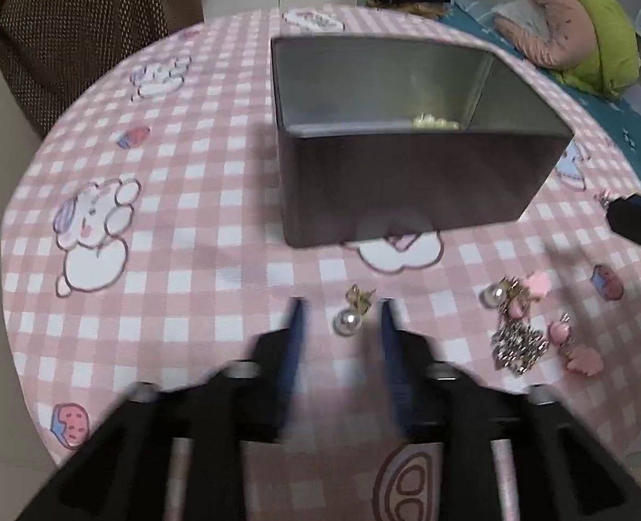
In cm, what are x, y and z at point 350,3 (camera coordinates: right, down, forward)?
(12.1, -118.8, 119.8)

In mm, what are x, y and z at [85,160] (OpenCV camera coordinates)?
(-171, -65, 186)

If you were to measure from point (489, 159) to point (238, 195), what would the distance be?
0.420 feet

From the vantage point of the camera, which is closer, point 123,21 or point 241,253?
point 241,253

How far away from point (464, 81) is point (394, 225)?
0.12 m

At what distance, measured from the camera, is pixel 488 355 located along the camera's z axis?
0.13 meters

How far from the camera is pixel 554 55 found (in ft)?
2.87

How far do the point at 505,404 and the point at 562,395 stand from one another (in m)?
0.09

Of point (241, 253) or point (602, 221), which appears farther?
point (602, 221)

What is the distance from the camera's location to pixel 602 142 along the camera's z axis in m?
0.24

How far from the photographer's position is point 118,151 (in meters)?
0.19

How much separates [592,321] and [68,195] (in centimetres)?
33.0

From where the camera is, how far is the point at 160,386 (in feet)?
0.39

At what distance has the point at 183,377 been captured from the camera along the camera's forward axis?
123mm

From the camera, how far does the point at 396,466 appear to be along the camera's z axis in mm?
108

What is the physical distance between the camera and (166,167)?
0.18m

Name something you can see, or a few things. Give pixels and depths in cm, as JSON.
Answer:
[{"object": "pearl earring", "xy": [346, 321], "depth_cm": 14.0}, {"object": "grey metal tin", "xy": [422, 178], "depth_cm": 12.9}, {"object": "pink checked round table", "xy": [169, 276], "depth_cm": 14.7}]

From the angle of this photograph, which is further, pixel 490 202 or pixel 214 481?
pixel 490 202
